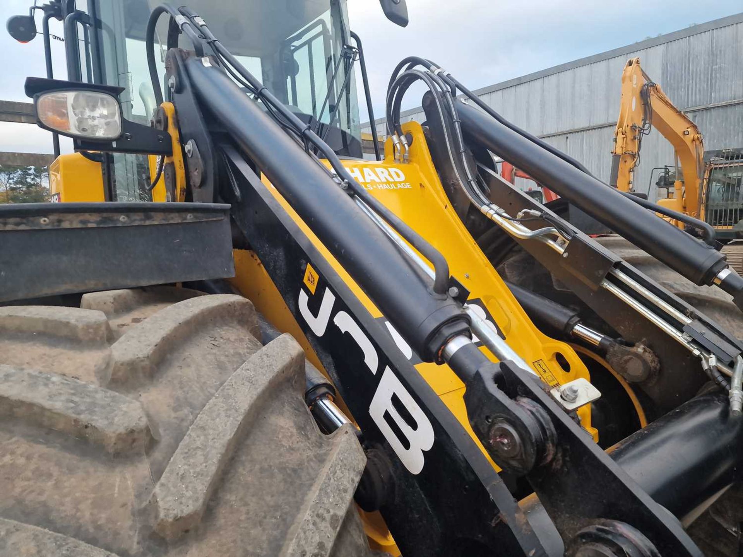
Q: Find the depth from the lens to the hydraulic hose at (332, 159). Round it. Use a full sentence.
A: Along the camera's viewing axis, the hydraulic hose at (332, 159) is 194 centimetres out.
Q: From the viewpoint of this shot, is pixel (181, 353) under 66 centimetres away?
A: No
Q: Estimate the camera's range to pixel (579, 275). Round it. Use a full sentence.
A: Pixel (579, 275) appears at a camera distance of 252 centimetres.
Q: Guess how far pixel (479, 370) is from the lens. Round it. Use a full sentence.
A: Pixel (479, 370) appears at a camera distance of 150 centimetres.
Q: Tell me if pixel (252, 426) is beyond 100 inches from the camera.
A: No
